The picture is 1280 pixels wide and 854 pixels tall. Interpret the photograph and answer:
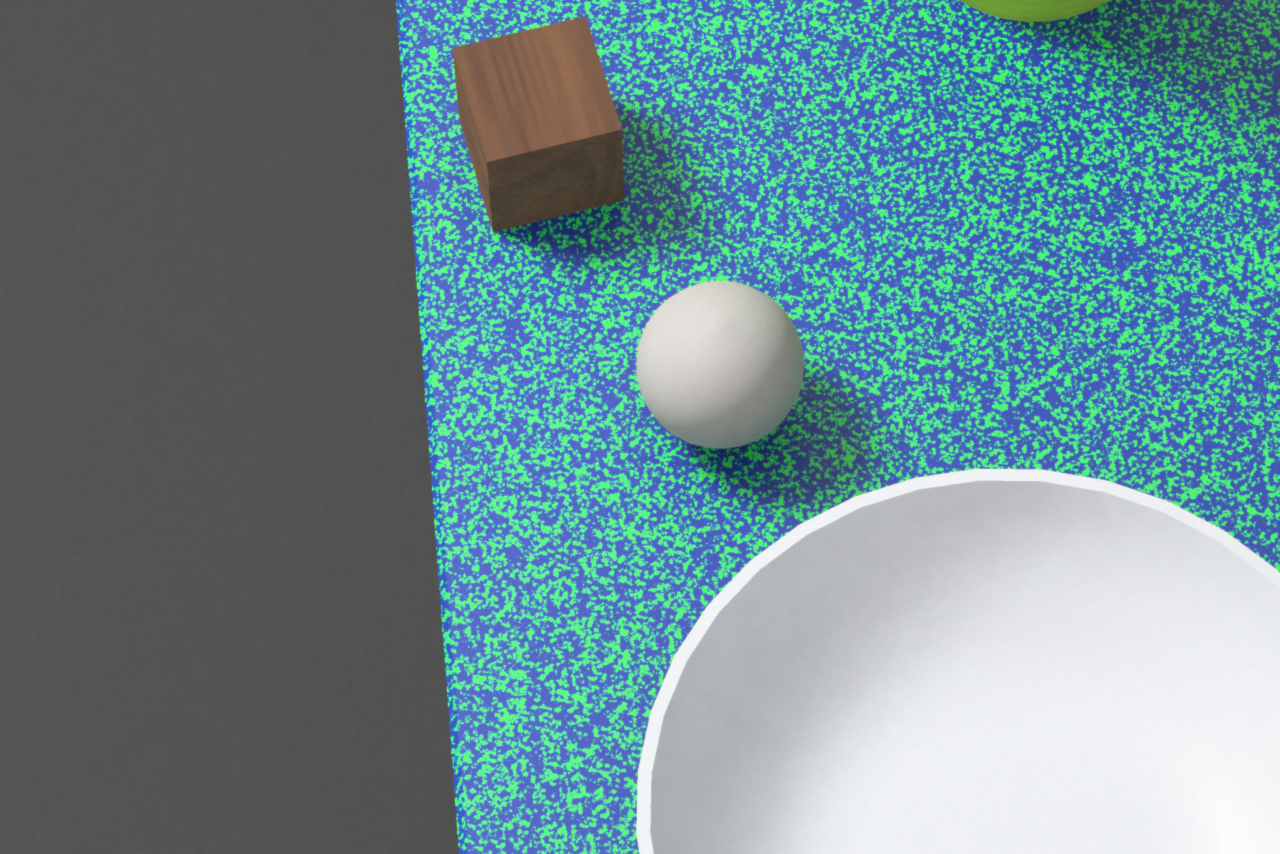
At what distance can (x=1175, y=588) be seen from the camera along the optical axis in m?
0.977

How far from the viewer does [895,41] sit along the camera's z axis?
3.524 ft

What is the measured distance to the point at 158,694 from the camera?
1.724m

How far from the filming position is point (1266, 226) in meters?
1.048

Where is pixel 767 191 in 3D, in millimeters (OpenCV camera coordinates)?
(32, -58, 1054)

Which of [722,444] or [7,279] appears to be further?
[7,279]

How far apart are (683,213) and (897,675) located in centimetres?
13.8

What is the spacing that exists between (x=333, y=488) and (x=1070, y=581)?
0.814 metres

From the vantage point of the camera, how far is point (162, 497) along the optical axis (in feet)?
5.792

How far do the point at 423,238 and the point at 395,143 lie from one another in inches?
31.45

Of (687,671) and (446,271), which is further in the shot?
(446,271)

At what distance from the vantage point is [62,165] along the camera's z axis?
184.0 centimetres

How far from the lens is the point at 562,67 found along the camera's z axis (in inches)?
40.64

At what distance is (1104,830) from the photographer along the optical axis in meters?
0.971

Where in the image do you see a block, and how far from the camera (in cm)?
(539, 123), 102.5 cm

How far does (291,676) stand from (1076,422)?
0.752m

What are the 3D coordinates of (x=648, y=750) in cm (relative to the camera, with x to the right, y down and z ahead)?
(0.2, 7.2, 94.4)

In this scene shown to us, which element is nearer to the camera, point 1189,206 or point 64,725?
point 1189,206
